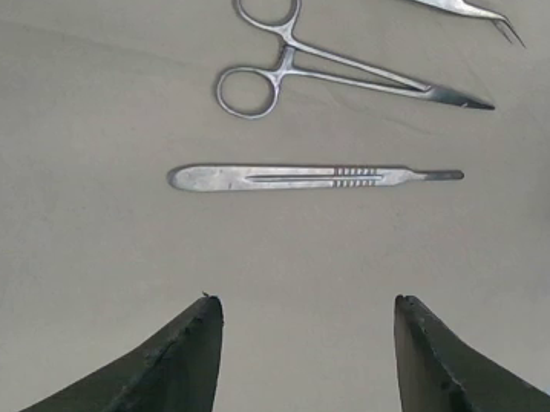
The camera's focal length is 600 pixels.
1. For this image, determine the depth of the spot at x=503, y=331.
Approx. 32.6 cm
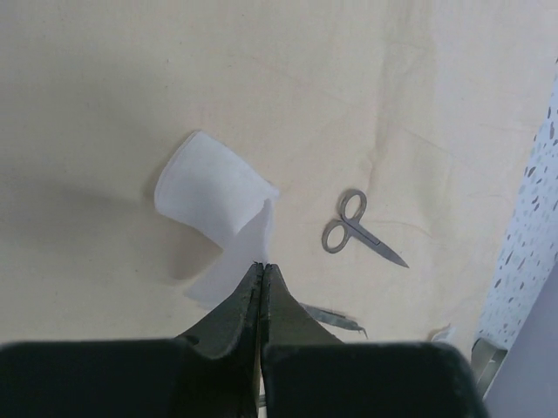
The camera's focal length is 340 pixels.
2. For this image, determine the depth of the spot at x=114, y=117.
Approx. 15.2 cm
